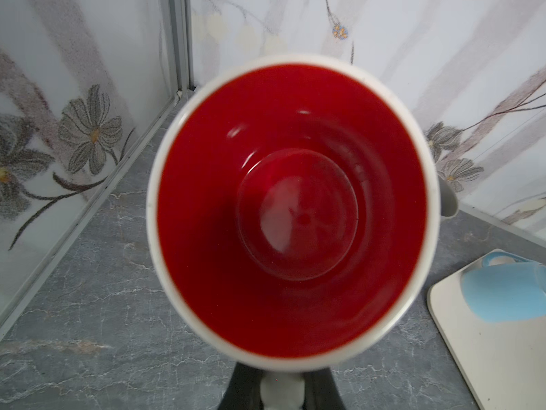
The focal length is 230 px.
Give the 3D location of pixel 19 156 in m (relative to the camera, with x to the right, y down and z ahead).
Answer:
(-0.255, -0.046, 0.240)

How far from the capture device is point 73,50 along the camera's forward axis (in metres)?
0.259

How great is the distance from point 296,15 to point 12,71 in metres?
0.331

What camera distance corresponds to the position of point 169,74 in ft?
1.391

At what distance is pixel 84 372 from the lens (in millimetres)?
231

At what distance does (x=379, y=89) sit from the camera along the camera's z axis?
0.212 feet

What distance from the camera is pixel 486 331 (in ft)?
1.228

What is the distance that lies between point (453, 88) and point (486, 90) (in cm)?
4.7

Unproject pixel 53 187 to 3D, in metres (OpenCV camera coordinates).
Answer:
(-0.262, -0.020, 0.283)

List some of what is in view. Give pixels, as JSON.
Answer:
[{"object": "red-lined mug", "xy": [291, 212]}]

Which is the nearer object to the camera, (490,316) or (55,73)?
(55,73)

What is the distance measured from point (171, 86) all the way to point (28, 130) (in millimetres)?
244

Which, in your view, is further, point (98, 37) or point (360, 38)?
point (360, 38)

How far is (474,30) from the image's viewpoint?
0.969 feet

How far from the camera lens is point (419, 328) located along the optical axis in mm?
345

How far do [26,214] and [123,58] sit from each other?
0.719ft

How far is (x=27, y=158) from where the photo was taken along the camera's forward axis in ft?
0.812

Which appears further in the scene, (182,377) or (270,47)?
(270,47)
